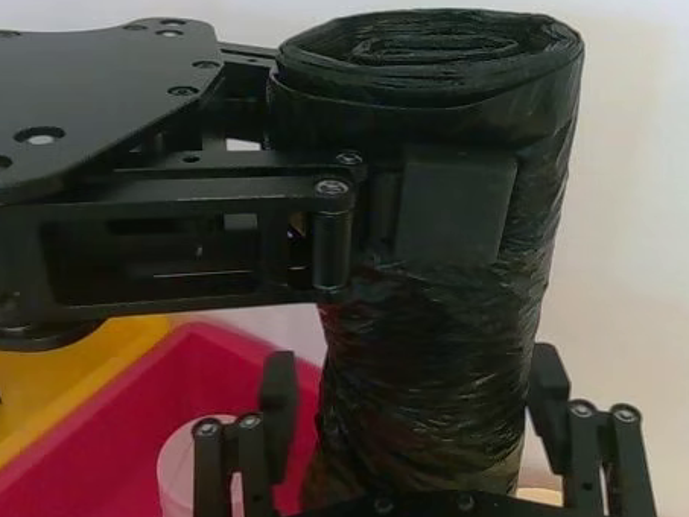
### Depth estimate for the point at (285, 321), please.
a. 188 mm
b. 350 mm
b. 350 mm

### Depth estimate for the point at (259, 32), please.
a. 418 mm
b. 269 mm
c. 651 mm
b. 269 mm

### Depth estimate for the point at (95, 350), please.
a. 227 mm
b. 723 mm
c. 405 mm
c. 405 mm

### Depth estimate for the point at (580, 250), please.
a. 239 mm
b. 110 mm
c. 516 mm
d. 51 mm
a. 239 mm

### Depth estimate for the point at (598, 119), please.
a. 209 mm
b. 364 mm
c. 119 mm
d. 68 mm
a. 209 mm

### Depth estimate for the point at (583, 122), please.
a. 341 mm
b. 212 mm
b. 212 mm

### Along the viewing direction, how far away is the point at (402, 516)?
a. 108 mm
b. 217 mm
a. 108 mm

